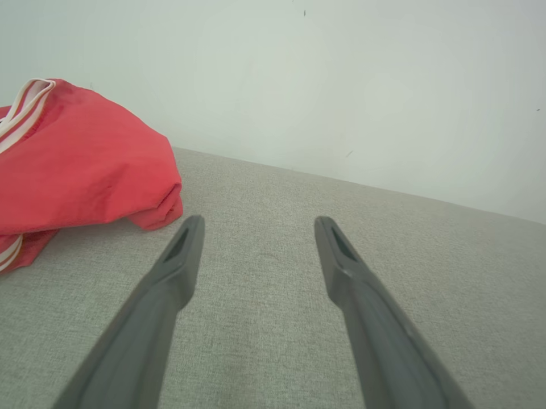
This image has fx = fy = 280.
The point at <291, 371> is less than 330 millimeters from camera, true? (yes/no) yes
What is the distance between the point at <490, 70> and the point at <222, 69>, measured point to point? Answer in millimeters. 563 millimeters
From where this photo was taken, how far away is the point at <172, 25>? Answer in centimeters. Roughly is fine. 54 centimeters
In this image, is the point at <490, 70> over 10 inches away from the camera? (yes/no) yes
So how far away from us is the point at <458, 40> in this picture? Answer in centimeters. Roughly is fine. 58 centimeters
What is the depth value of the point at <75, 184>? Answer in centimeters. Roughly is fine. 21 centimeters
